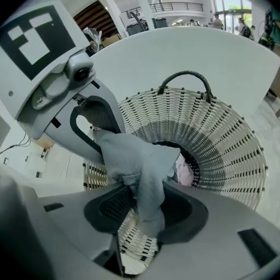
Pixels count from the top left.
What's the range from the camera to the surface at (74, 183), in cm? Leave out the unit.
74.3
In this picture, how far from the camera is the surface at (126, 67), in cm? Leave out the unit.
63.5
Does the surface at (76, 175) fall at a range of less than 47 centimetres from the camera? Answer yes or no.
No.
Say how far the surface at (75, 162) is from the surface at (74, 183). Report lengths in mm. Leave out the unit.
247
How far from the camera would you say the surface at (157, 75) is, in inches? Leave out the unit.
26.1
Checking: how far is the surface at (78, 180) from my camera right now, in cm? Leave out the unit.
74.8
